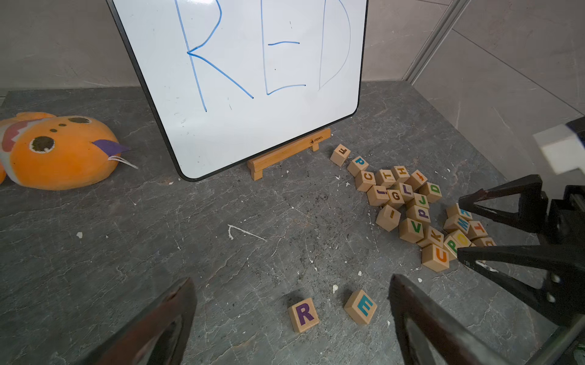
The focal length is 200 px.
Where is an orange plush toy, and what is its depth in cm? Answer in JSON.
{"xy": [58, 152], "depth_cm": 26.2}
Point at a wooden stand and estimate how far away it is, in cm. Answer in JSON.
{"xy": [281, 154], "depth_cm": 37.8}
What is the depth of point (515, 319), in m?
0.356
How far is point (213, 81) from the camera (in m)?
0.284
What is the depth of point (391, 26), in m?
0.629
